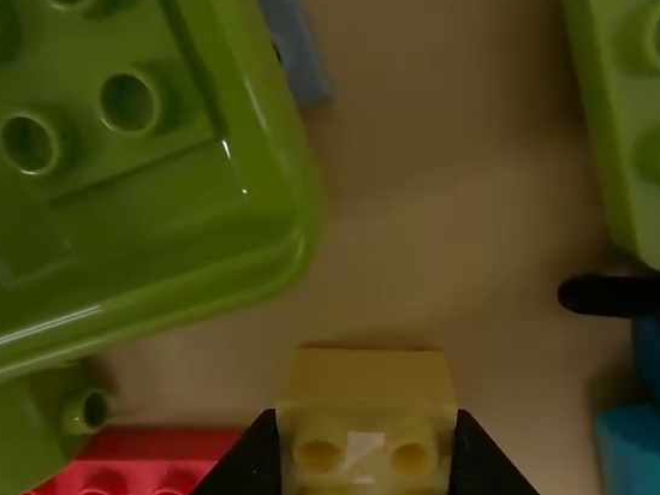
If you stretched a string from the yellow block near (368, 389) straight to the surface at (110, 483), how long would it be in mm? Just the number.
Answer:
64
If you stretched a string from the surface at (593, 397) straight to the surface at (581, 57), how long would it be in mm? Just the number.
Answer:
68
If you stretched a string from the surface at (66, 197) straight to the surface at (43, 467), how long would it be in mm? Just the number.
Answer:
55
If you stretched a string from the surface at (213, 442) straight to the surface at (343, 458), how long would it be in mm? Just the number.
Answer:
35
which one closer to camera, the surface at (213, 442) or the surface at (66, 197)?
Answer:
surface at (66, 197)
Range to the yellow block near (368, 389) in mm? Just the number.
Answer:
84
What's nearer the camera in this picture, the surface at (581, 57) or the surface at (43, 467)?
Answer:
surface at (581, 57)
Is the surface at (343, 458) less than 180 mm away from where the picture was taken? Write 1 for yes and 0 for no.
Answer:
1
